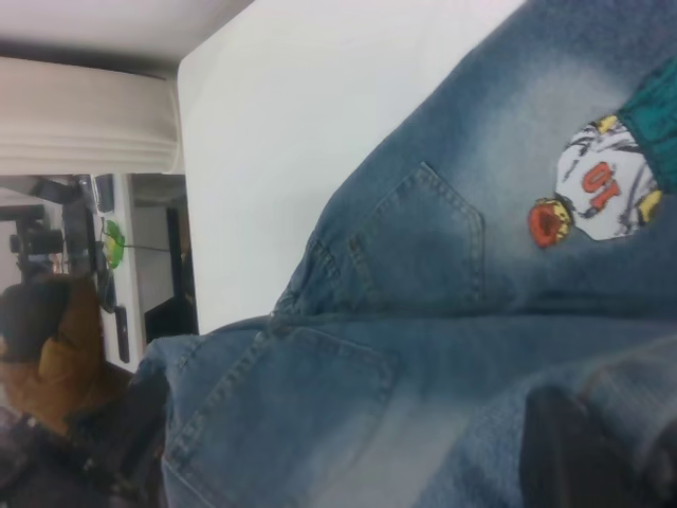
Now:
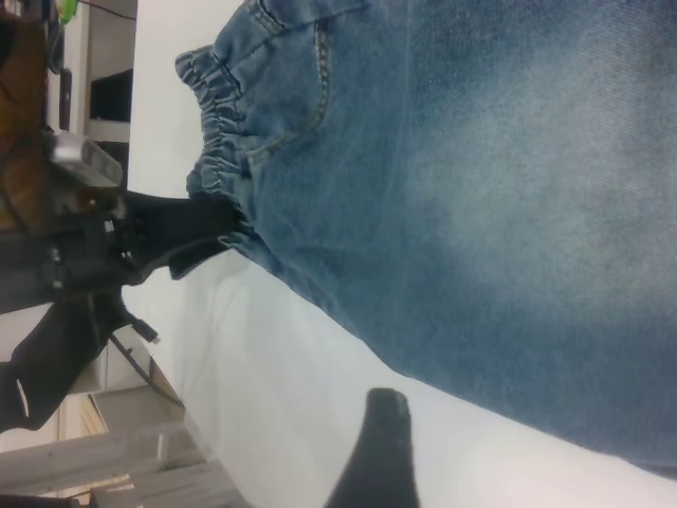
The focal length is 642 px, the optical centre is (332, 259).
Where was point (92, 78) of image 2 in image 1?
[145, 310]
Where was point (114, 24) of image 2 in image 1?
[157, 258]
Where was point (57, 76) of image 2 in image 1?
[112, 315]
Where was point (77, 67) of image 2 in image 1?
[130, 301]
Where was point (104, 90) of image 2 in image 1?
[157, 318]
